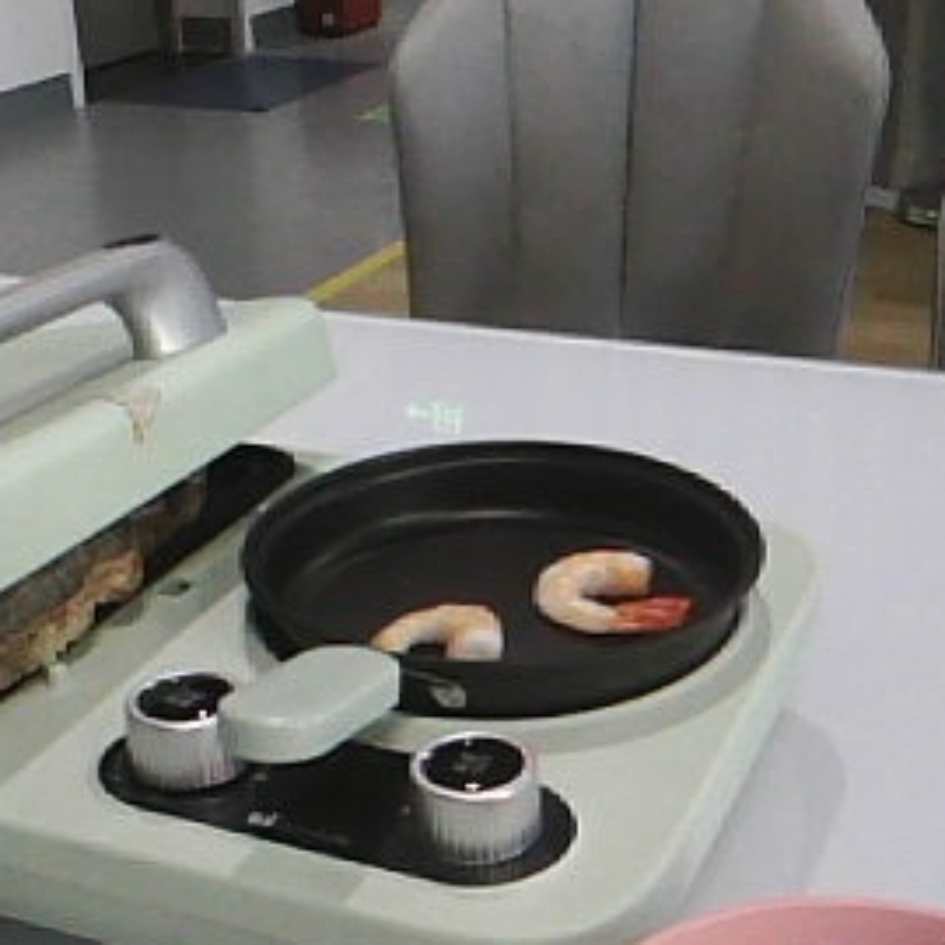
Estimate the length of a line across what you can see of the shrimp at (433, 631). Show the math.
Real span ≈ 3.9 cm
Opposite edges: (379, 631), (502, 631)
Apparent span = 502 − 379 = 123 px
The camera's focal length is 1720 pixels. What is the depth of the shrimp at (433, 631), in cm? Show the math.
Distance = focal length × real span ÷ apparent span = 1720 × 3.9 ÷ 123 = 54.5 cm
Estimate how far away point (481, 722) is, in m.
0.481
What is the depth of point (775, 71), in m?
1.683
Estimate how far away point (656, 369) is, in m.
0.914
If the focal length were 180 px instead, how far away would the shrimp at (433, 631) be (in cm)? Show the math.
Distance = focal length × real span ÷ apparent span = 180 × 3.9 ÷ 123 = 5.7 cm
